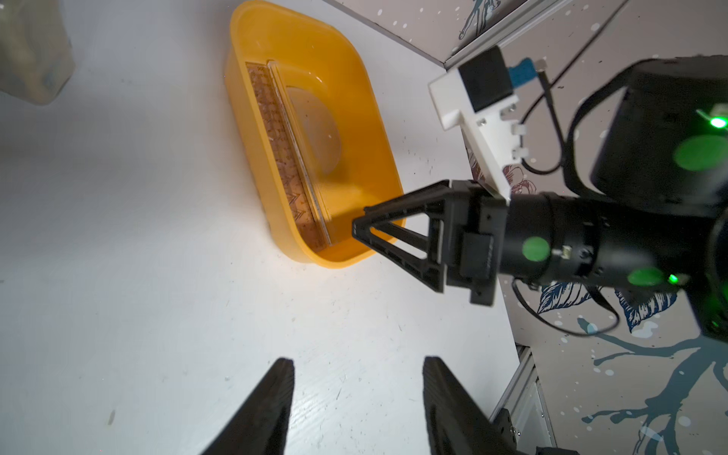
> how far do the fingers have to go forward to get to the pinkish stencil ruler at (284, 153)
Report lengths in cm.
22.8 centimetres.
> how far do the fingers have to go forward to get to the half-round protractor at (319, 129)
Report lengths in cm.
28.4 centimetres.
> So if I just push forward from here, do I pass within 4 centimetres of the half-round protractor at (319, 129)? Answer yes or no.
no
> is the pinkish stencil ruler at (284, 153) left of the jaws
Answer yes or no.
yes
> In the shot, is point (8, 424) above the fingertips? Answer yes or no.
No.
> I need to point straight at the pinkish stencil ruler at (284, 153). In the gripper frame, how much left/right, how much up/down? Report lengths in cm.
Left by 8.5 centimetres, up by 2.3 centimetres.
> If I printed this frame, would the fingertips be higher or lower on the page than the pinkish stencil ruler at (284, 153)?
Lower.
